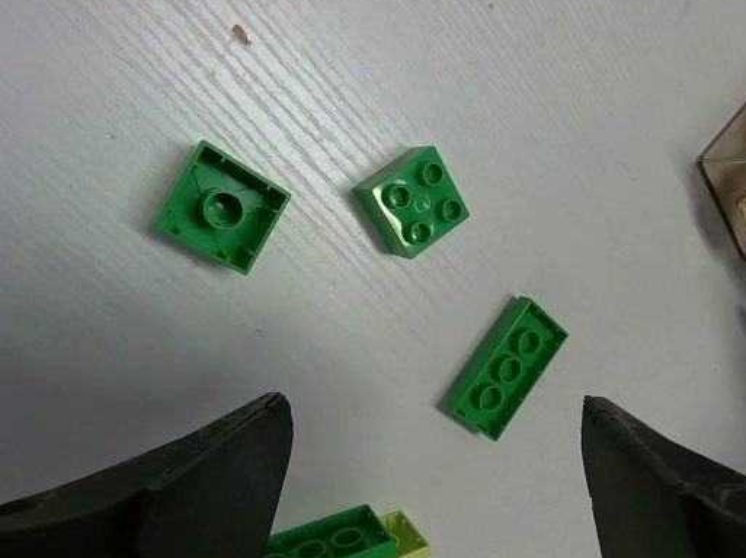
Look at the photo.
### What gripper opening do I need for the square green brick at <412, 201>? A rough figure will do.
To grasp the square green brick at <412, 201>, the gripper must open about 3 centimeters.

### What depth does the camera see the bright green brick at <309, 557> at? A rough figure will do.
The distance from the camera to the bright green brick at <309, 557> comes out to 24 centimeters.

